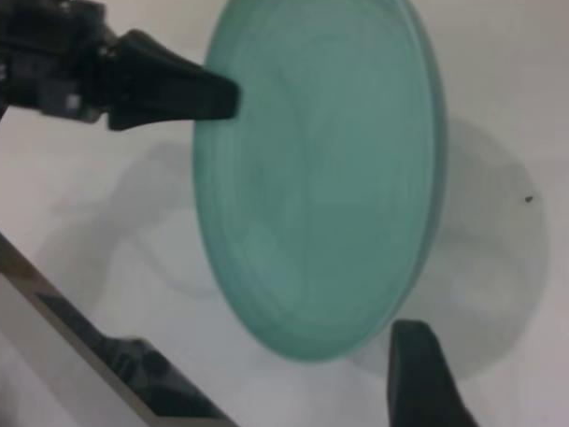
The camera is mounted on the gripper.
How far off is the point at x=548, y=129 from whoever took this picture (cm)?
Answer: about 38.7 centimeters
What is the depth value of the point at x=45, y=420 (cm)?
Answer: about 117.9 centimeters
Who's farther from the camera here, the point at x=552, y=179 or the point at x=107, y=373?
Answer: the point at x=107, y=373
Let me know the depth of the point at x=203, y=88. [cm]
Answer: about 37.0 centimeters
What's the camera depth reading for the point at x=547, y=77 (cm)?
Answer: about 40.0 centimeters
What's the depth of the point at x=226, y=310 in this frame (cm)?
Answer: about 48.2 centimeters
